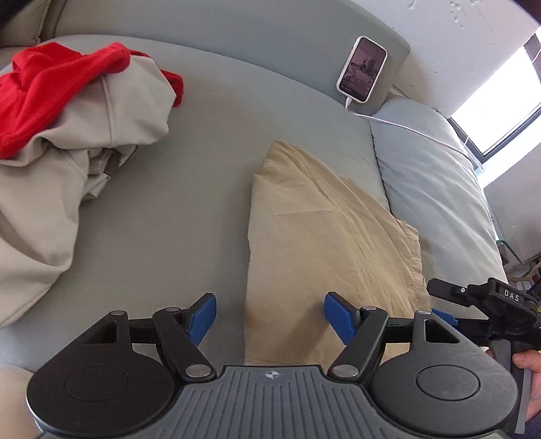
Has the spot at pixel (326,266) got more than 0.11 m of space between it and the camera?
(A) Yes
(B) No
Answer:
A
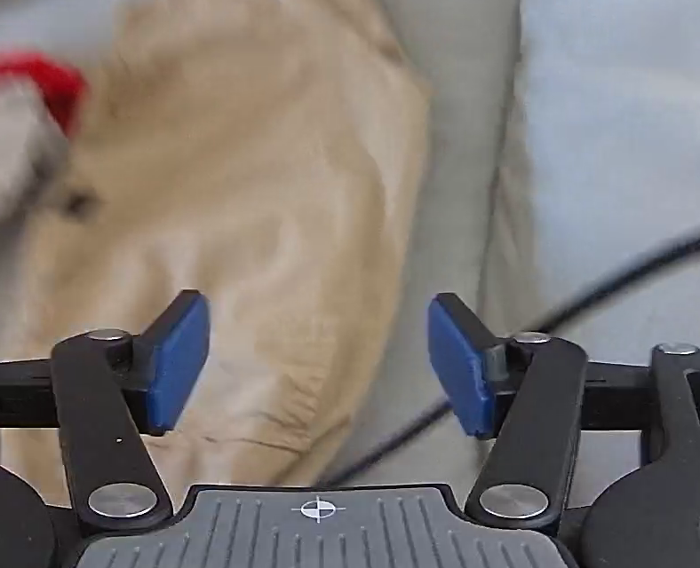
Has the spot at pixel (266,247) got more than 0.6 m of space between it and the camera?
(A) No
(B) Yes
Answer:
A
